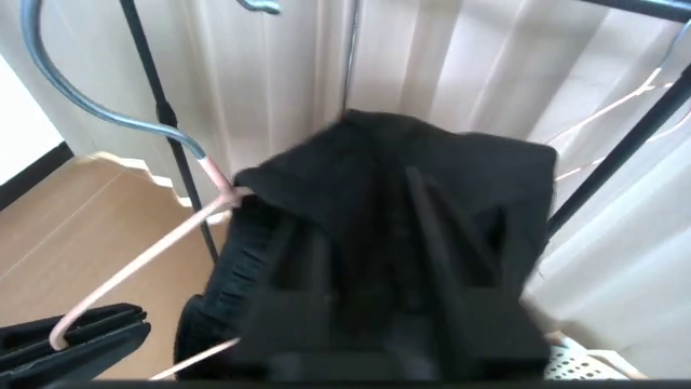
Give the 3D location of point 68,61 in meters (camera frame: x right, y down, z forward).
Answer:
(-0.862, -0.418, 1.064)

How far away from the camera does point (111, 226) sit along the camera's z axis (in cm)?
149.6

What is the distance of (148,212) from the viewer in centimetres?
156.6

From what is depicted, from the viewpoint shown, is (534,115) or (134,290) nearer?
(534,115)

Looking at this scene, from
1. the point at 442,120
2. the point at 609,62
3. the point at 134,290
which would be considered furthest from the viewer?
the point at 134,290

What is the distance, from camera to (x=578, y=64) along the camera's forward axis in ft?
1.884

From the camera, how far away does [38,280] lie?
1298mm

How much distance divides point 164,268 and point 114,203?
0.456 metres

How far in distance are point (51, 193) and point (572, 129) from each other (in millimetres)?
2015

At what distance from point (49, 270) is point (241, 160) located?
938mm

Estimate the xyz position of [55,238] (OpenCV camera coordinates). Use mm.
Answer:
(-1209, 183, 1426)

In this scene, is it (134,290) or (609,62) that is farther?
(134,290)

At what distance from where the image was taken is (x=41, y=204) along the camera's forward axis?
5.001 ft

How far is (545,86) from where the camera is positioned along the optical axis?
2.060ft

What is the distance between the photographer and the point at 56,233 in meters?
1.437

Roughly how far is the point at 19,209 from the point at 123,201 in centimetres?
41.9

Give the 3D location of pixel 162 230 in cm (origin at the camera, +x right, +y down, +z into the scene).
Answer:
(-79.3, 15.7, 150.3)

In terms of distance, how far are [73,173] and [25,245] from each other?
41.9cm

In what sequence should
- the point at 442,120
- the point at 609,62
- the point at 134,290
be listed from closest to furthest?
the point at 609,62 < the point at 442,120 < the point at 134,290

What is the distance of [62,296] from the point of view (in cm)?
127.0

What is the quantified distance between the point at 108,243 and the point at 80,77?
2.255ft

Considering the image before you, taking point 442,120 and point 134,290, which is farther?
point 134,290

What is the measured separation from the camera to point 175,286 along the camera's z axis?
4.415 feet
